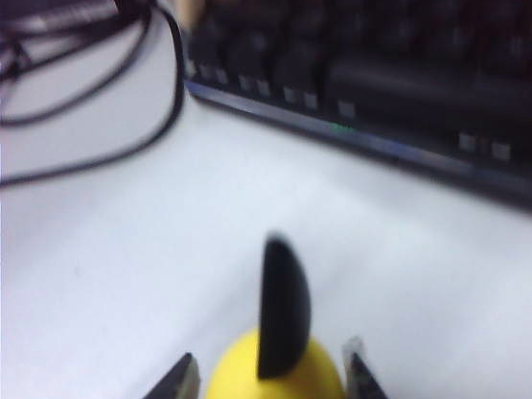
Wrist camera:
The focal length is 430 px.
> the depth at the yellow doll seen at (279, 382) in centimetres?
About 8.1 cm
> Need the left-right offset of the yellow doll seen at (279, 382) wrt the fingertips. Report lengths in centimetres.
0.3 cm to the right
